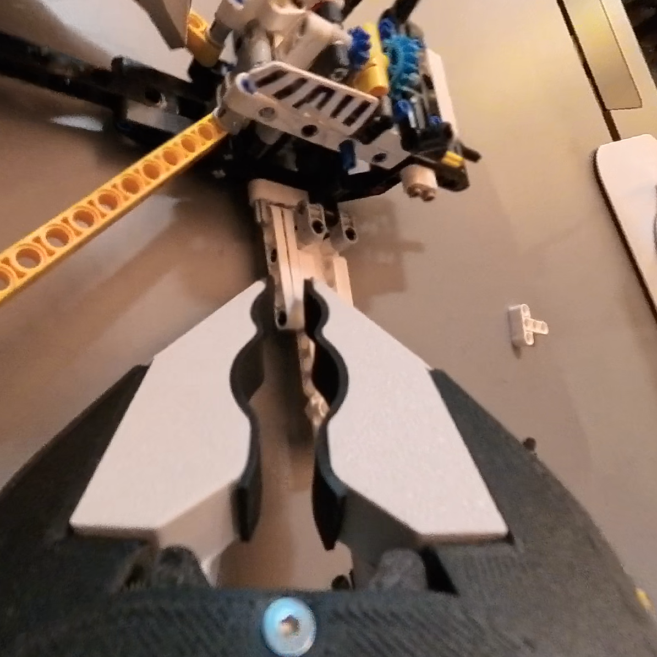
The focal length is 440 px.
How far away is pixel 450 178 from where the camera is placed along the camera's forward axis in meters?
0.17

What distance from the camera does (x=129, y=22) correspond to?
157 mm

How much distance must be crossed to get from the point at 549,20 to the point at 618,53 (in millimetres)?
139

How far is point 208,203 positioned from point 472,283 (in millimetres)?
151

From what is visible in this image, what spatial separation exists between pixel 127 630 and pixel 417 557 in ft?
0.12

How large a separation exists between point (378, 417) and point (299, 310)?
0.08 metres

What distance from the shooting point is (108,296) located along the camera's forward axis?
0.14 m

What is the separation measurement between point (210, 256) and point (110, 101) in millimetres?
58

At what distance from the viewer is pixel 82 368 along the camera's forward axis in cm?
12.7

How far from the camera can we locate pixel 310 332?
12.6 centimetres

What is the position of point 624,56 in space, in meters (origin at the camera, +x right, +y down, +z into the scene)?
(0.302, -0.282, 0.482)

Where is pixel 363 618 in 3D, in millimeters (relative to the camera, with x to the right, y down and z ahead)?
(4, 33, 52)

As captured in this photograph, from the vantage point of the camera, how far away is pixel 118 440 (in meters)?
0.07

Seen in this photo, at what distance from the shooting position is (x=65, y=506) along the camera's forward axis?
0.06 meters

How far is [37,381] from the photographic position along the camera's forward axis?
11.9 centimetres

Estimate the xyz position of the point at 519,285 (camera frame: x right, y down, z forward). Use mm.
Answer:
(111, -26, 275)

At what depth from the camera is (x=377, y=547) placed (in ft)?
0.23
